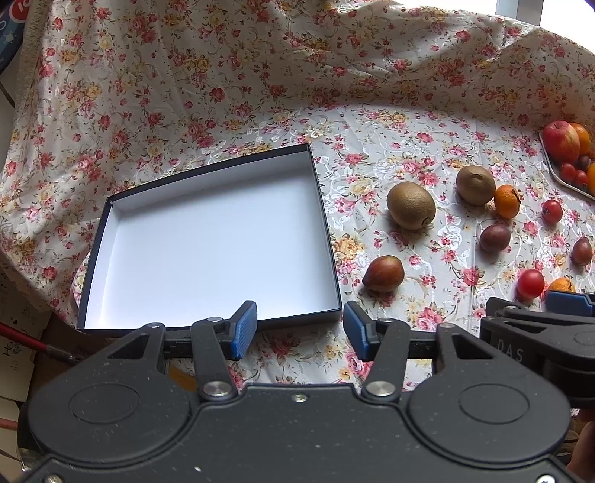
Distance from point <161, 332> to point <396, 339>? (Unit: centimetres) -> 8.1
Find the depth of point <271, 31>. (Unit: centimetres) -> 35.8
So how far away from us is point <396, 339> in this picture? (Unit: centimetres) -> 8.5
Camera distance of point <468, 411>? (Unit: centimetres) -> 4.5
From where the camera stands, is point <161, 332> or point <105, 143> closer? -> point <161, 332>
is point <484, 210> closer than 20 cm to the camera
Yes or no? -> No
From where this photo was taken, how far away is point <443, 222>? (Unit: centimetres) -> 29.8
